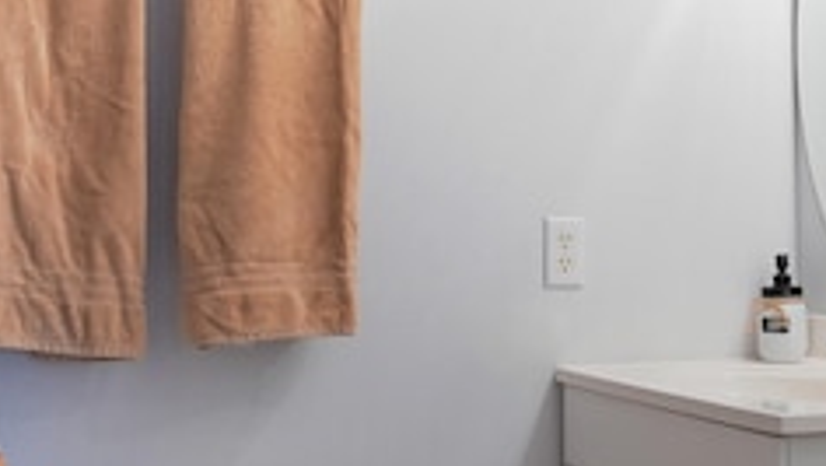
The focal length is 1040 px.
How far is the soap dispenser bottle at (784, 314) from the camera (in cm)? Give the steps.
Edge pixels: (781, 252), (780, 363)
True span: about 20.5 cm
Span in pixels = sqrt((781 - 780)^2 + (363 - 252)^2) = 111 px
Depth = focal length * true span / span in pixels = 1040 * 20.5 / 111 = 192.1 cm
